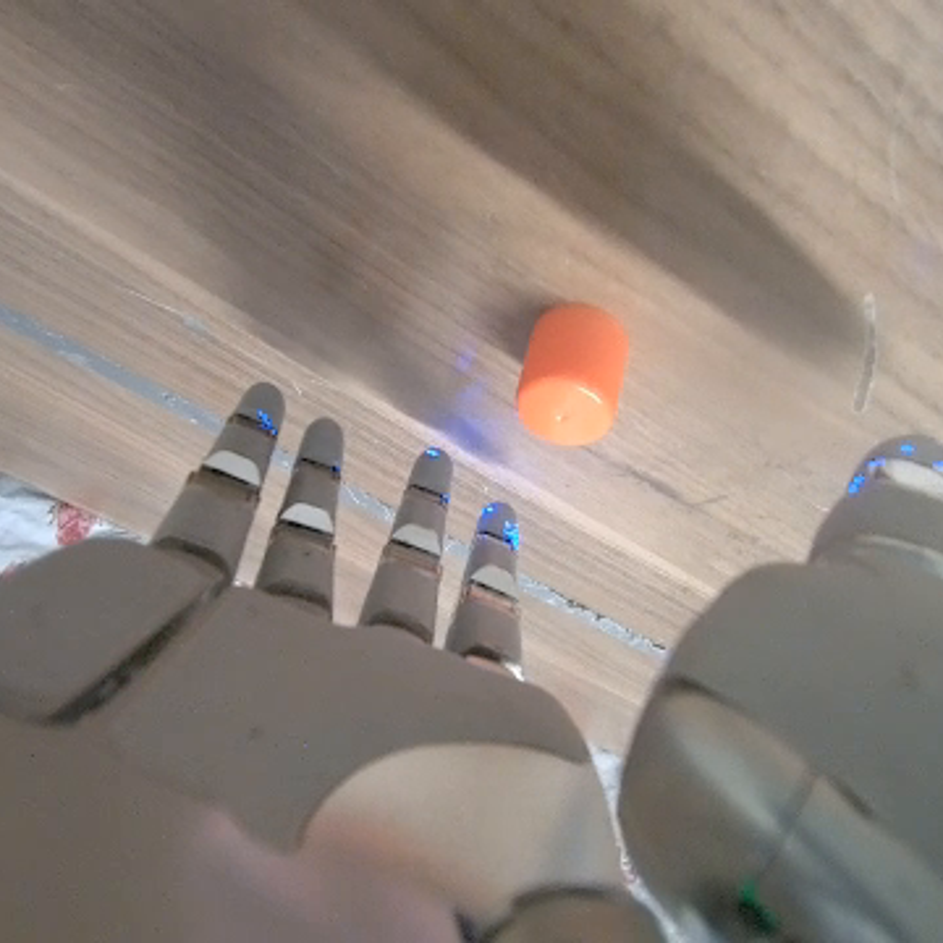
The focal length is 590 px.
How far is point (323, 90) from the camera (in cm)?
13.0
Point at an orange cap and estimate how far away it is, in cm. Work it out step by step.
Position in the image: (572, 373)
Edges: (525, 363), (622, 387)
Size in pixels = √((622 - 525)² + (387 - 363)²) = 100 px
True size ≈ 2.5 cm
Depth = focal length × true size / size in pixels = 590 × 2.5 / 100 = 14.8 cm
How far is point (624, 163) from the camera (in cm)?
12.3
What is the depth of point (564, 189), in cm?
13.1
